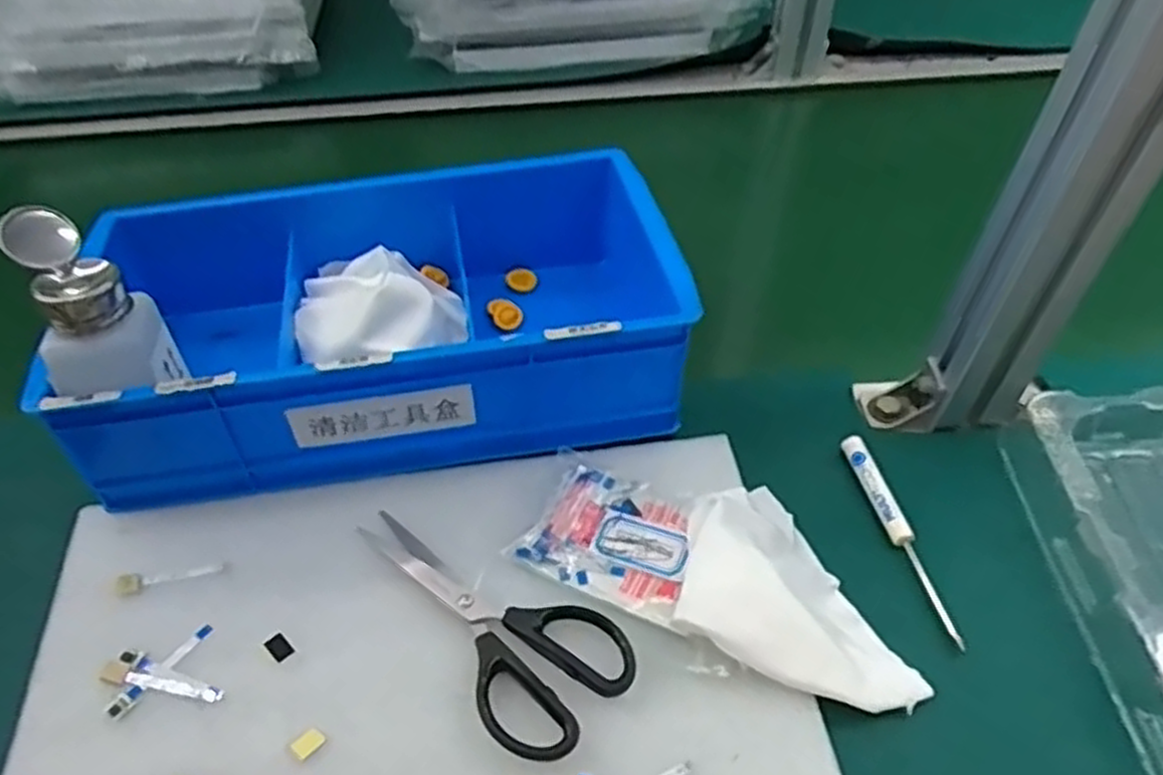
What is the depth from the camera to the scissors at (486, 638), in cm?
39.3
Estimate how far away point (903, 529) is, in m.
0.413
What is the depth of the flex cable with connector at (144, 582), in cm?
42.9
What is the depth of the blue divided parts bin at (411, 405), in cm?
50.0
